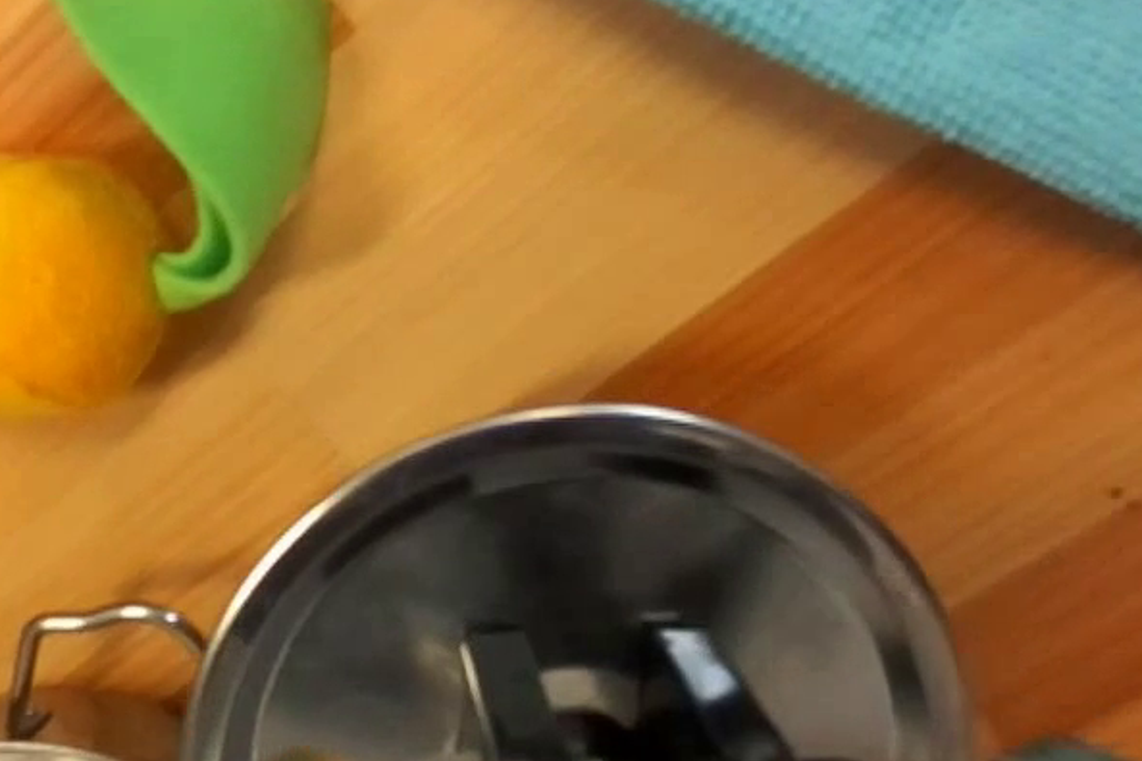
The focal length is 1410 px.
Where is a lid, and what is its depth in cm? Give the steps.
Position in the image: (580, 521)
Edges: (233, 602), (938, 608)
Size in the image = √((938 - 233)² + (608 - 602)²) = 705 px
Actual size ≈ 8.5 cm
Depth = focal length × actual size / size in the image = 1410 × 8.5 / 705 = 17.0 cm
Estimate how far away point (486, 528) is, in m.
0.174
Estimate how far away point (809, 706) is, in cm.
18.0
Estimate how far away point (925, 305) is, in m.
0.197
